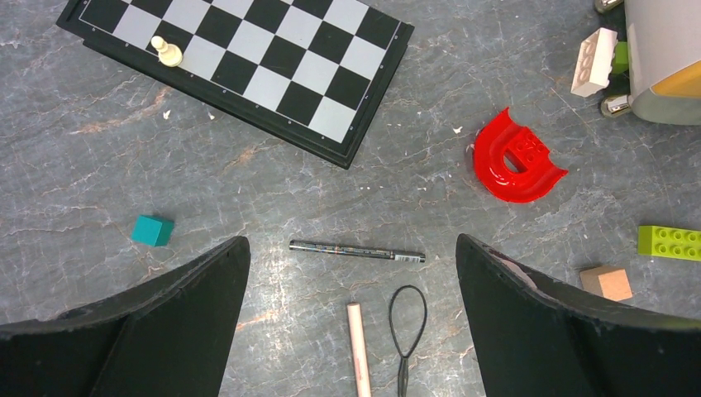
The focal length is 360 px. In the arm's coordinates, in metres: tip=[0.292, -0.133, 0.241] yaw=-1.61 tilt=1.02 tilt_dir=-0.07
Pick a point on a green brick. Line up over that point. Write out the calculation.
Green brick: pixel (663, 241)
Spot straight below the gripper: (343, 246)
Offset right in the picture ≈ 0.337 m
Offset up in the picture ≈ 0.003 m
Picture right, in the arm's axes = (cos(yaw), sin(yaw)) = (cos(-1.61), sin(-1.61)) = (-0.039, -0.999)
Picture up, in the arm's axes = (-sin(yaw), cos(yaw)) = (0.999, -0.039)
Move = offset right * picture right + offset up * picture up = 0.337 * (-0.039, -0.999) + 0.003 * (0.999, -0.039) = (-0.010, -0.337) m
Goal = tip + move = (0.292, -0.133) + (-0.010, -0.337) = (0.282, -0.470) m
Length of the move = sqrt((-0.010)^2 + (-0.337)^2) = 0.337 m
Lined up already (within 0.02 m)? 0.337 >= 0.02, so no
